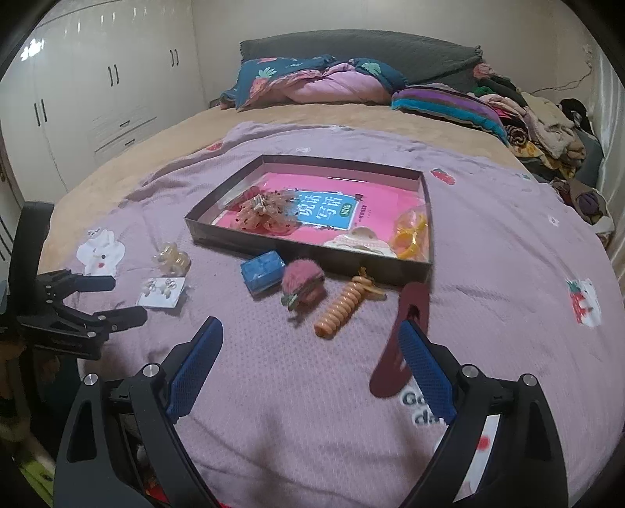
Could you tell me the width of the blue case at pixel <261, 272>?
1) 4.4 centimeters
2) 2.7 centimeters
1) 4.4 centimeters

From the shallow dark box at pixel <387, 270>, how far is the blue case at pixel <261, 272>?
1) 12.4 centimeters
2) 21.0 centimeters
1) 12.4 centimeters

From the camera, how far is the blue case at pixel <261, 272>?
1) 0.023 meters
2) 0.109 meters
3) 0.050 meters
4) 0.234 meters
4) 0.234 meters

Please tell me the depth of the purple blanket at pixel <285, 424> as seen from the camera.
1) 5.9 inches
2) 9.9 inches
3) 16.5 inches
1) 5.9 inches

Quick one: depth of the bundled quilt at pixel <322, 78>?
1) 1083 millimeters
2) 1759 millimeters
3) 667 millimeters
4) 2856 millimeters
1) 1083 millimeters

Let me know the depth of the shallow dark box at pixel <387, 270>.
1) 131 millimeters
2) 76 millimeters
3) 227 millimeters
3) 227 millimeters

